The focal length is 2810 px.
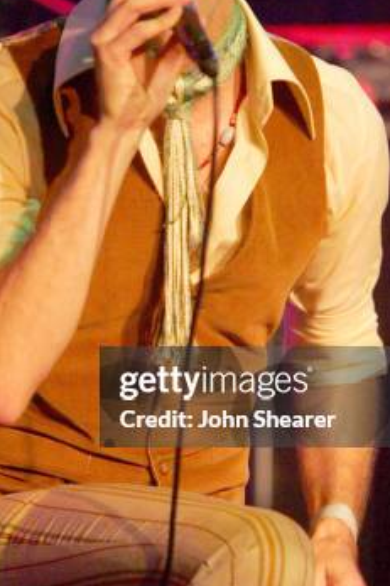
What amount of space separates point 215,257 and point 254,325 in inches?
5.5

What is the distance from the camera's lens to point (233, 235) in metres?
4.11

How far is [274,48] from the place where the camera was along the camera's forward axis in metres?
4.31

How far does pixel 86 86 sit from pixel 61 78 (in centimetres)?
6

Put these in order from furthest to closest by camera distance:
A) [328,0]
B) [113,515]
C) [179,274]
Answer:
1. [328,0]
2. [179,274]
3. [113,515]

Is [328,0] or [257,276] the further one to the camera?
[328,0]

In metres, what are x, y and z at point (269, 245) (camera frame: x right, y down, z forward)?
(0.11, -0.07, 4.12)

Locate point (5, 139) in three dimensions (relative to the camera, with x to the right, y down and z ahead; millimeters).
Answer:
(-260, -211, 3858)

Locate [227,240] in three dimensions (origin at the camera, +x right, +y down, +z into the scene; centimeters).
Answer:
(5, -8, 411)

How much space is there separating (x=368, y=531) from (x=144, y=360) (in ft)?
7.44

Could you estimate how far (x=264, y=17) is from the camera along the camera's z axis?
612 cm

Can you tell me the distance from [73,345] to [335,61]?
2.24 m

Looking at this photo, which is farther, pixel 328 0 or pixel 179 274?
pixel 328 0

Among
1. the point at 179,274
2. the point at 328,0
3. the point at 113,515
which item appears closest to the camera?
the point at 113,515

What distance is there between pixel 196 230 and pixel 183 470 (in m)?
0.35

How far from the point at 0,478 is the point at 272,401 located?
112 cm

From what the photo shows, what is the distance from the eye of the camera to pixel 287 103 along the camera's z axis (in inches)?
167

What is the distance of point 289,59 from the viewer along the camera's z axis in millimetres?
4341

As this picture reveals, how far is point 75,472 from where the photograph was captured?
12.7 ft

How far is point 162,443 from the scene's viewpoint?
13.3ft

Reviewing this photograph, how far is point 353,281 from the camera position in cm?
446

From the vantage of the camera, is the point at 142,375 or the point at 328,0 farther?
the point at 328,0

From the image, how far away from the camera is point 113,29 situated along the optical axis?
3.42 metres
